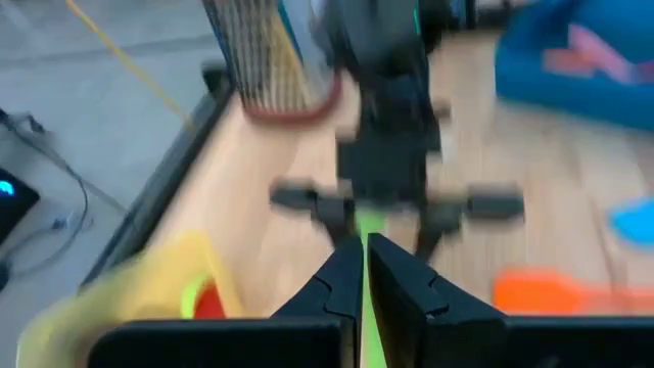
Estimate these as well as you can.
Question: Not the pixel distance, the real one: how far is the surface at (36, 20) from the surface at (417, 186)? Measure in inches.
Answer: 252.9 inches

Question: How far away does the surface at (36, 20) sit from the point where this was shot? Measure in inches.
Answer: 179.8 inches

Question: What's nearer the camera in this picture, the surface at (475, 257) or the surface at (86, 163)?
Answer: the surface at (475, 257)

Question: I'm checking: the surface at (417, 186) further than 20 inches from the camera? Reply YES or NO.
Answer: NO

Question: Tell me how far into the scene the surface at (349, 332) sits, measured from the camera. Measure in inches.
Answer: 2.1 inches

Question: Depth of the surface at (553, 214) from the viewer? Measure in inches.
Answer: 12.6 inches

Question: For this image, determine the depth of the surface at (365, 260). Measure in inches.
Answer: 3.9 inches

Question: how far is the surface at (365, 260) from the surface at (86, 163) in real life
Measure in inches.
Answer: 104.8 inches

